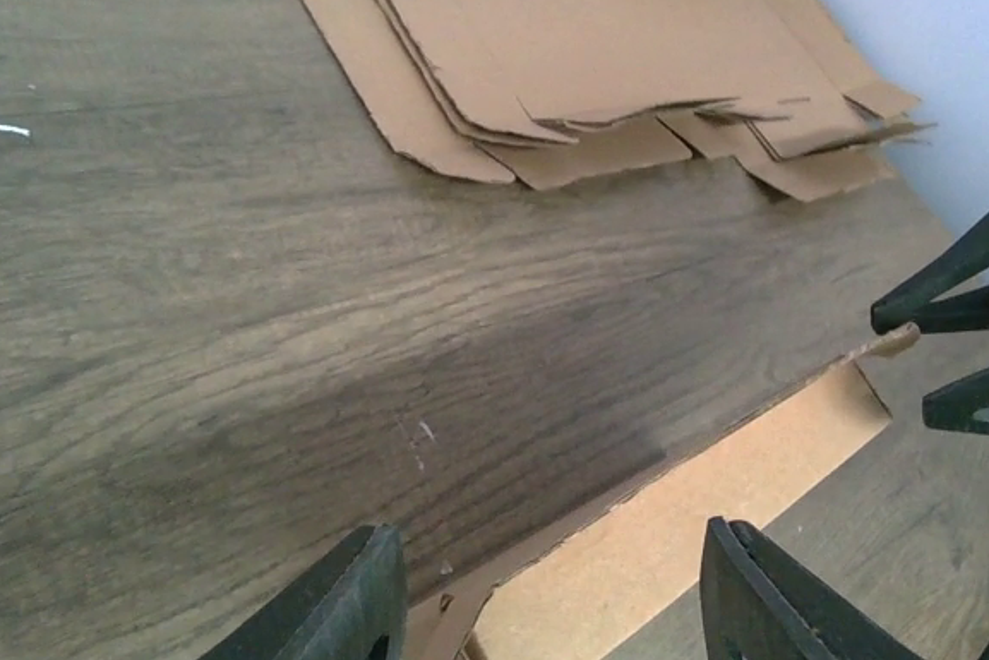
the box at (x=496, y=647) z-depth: 0.15 m
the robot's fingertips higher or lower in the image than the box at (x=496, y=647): higher
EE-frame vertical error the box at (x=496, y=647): 0.06 m down
